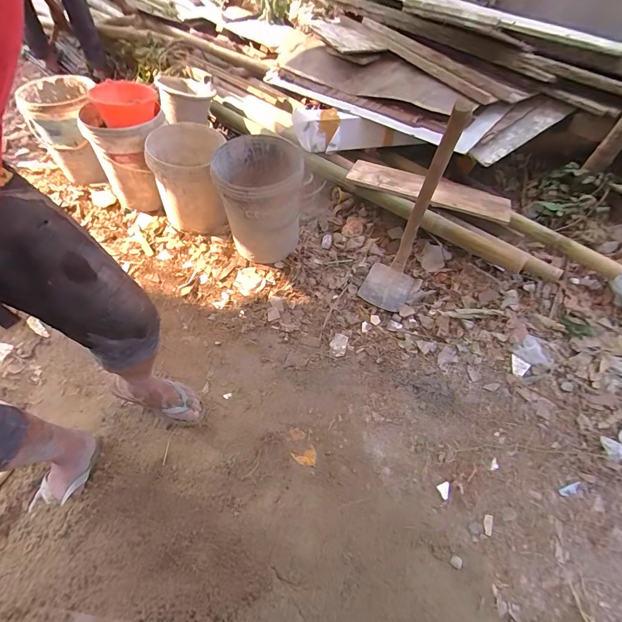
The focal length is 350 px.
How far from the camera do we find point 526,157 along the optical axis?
166.1 cm

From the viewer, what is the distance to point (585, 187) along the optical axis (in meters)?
1.481

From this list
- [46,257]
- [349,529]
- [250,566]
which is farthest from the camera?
[349,529]

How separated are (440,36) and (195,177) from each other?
1.360 meters

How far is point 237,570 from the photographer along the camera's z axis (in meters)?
0.778

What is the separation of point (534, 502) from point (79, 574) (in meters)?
1.073

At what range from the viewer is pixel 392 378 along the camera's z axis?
1.156 meters

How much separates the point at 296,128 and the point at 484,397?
54.96 inches

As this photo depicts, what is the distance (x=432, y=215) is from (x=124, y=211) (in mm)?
1295

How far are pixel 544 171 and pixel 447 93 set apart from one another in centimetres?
61.9

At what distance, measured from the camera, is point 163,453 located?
0.957 metres

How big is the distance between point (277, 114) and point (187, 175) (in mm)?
770

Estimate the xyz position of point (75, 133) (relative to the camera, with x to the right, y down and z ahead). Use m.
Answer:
(-0.965, -0.729, 1.443)

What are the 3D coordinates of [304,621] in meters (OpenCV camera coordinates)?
(-0.014, 0.609, 0.690)

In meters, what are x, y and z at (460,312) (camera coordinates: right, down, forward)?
(0.546, 0.007, 1.286)

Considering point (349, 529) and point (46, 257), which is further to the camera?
point (349, 529)

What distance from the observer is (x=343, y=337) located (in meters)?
1.233

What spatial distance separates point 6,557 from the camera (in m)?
0.697

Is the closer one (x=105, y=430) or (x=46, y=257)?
(x=46, y=257)

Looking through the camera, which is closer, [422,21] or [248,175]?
[248,175]

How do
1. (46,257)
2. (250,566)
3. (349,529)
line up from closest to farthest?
(46,257)
(250,566)
(349,529)

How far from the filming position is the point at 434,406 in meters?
1.098

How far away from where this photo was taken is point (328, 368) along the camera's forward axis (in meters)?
1.172
